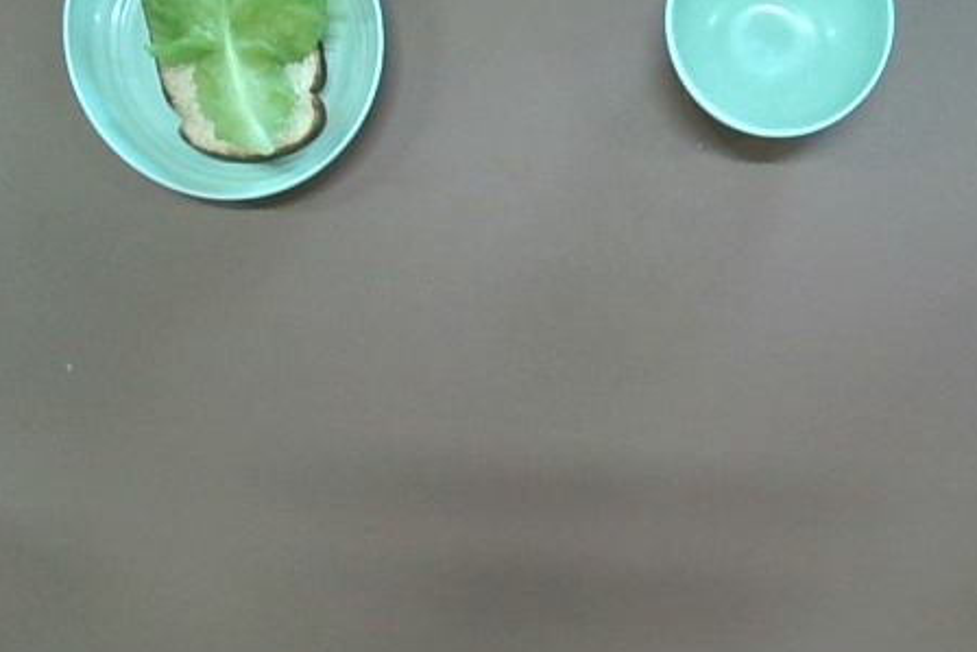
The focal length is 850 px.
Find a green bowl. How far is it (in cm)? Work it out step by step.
Position in the image: (779, 3)
Endpoints: (666, 19), (893, 19)
Size in pixels = 893 - 666 = 227 px
True size ≈ 13.6 cm
Distance = focal length · true size / size in pixels = 850 · 13.6 / 227 = 50.9 cm
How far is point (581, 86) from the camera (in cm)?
54.9
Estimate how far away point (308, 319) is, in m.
0.564
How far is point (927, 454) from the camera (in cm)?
57.0
